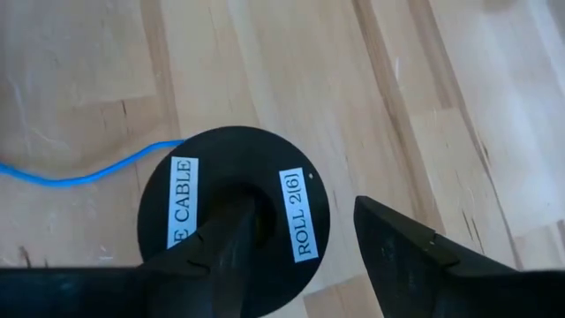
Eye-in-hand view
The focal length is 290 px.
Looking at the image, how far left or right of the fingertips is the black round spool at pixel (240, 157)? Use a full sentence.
Laterally, the black round spool at pixel (240, 157) lies away from the gripper tips by 1.0 inches to the left.
